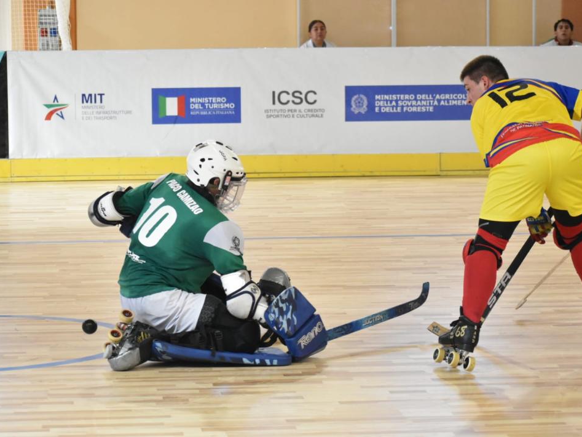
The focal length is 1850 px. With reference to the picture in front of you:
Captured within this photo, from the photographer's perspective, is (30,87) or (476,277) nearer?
(476,277)

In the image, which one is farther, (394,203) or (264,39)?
(264,39)

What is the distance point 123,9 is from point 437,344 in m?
27.1

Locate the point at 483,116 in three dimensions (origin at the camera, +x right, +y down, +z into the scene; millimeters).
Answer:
(926, -491, 8898)

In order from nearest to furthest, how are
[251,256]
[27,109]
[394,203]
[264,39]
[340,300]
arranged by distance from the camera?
[340,300] → [251,256] → [394,203] → [27,109] → [264,39]

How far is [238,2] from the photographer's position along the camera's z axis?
36.1 meters

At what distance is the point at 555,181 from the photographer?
341 inches

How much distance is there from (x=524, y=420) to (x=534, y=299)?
467cm

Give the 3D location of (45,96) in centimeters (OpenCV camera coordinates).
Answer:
(-355, -175, 2677)

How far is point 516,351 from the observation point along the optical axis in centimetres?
927

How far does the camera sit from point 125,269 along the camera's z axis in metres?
9.26

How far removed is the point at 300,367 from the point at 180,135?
1836 centimetres

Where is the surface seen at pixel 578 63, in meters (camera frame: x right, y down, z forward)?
(4.32, -2.33, 27.92)

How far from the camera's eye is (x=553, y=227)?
9504 millimetres

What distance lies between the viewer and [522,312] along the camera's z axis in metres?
11.0

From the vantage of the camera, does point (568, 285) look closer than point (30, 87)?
Yes

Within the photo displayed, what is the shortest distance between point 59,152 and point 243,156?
8.82 ft

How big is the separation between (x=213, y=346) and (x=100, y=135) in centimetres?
1855

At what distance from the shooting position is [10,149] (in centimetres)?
2684

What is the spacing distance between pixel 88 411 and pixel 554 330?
3553 mm

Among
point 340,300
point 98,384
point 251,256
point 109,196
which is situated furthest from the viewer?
point 251,256

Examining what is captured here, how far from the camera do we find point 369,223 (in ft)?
62.1

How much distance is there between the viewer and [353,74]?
90.1ft
